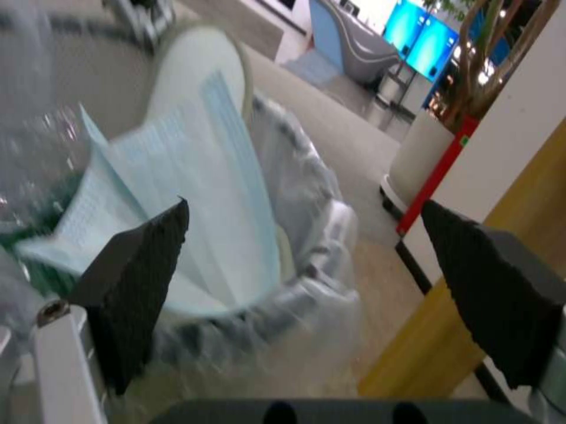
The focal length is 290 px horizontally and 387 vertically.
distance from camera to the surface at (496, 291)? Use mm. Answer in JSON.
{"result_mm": 84}

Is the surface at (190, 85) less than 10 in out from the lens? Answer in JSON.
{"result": true}

